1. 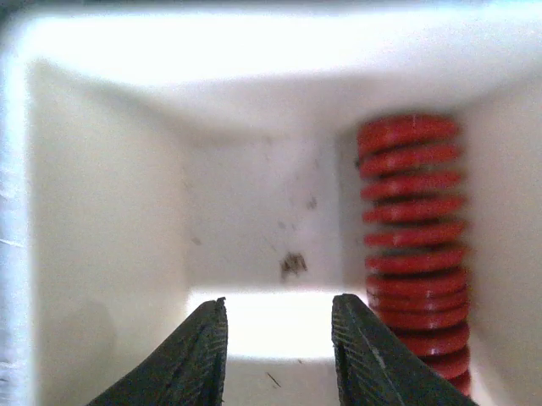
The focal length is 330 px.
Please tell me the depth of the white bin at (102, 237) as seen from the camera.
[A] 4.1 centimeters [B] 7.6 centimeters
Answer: B
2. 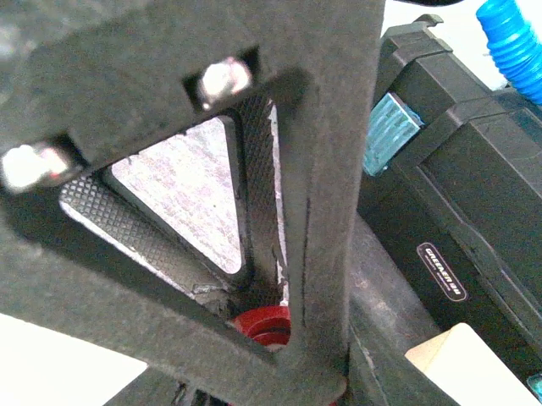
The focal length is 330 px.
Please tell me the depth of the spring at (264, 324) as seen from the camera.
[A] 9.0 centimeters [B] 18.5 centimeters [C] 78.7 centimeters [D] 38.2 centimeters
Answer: A
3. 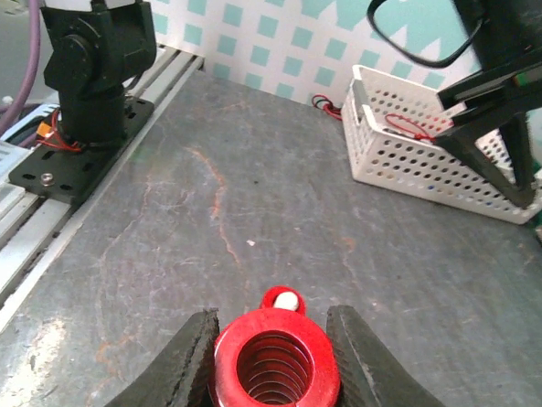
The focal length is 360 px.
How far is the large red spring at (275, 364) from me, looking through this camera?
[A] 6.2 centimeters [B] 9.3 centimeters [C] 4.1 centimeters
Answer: B
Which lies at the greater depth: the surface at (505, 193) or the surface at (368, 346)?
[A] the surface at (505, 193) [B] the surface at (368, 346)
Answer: A
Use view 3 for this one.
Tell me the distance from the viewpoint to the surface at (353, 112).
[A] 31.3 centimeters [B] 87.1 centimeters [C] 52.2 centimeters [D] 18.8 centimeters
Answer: C
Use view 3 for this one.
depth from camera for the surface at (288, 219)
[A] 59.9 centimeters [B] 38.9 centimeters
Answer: B
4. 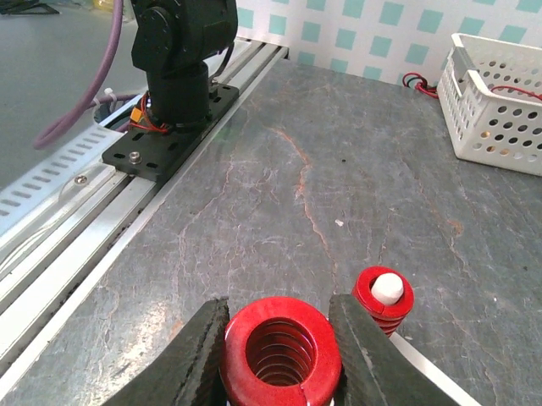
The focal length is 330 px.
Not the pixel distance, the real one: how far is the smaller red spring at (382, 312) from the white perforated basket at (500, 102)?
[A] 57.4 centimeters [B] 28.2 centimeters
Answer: B
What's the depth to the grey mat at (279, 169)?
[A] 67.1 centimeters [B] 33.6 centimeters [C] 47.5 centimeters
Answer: B
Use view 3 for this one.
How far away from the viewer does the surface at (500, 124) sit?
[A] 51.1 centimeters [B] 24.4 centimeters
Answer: B
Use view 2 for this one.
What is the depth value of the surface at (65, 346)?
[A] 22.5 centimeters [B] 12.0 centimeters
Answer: A
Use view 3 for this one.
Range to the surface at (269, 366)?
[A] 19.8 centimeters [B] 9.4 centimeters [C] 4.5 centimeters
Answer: B
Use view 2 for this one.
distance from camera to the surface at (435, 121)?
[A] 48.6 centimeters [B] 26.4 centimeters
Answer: B
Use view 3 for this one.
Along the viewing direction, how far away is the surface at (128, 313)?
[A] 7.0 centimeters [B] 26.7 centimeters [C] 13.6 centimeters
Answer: B
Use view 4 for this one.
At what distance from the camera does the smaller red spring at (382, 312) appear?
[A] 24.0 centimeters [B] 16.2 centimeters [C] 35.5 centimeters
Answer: B
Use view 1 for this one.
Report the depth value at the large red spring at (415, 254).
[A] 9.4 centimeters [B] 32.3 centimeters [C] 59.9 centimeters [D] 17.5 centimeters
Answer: A
